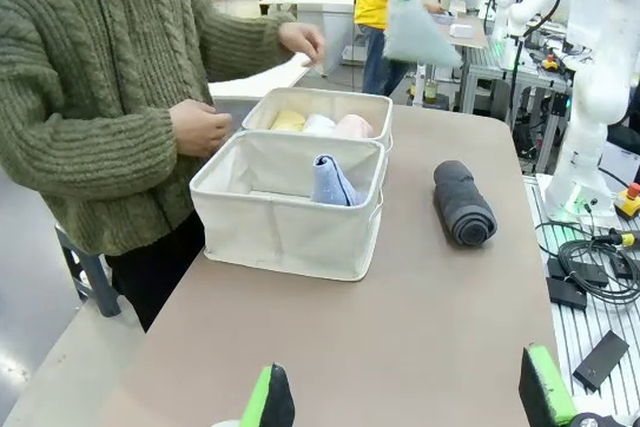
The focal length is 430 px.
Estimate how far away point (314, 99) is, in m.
0.94
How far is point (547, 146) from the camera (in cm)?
257.5
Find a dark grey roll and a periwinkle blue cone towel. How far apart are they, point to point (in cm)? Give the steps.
Dark grey roll: pixel (468, 216), depth ≈ 70.1 cm
Periwinkle blue cone towel: pixel (334, 189), depth ≈ 59.5 cm
Offset in the image plane ≈ 22.0 cm
Depth offset = 70.1 - 59.5 = 10.6 cm
Straight-line distance = √(offset in the image plane² + depth offset²) = √(22.0² + 10.6²) = 24.4 cm
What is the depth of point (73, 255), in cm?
156.3
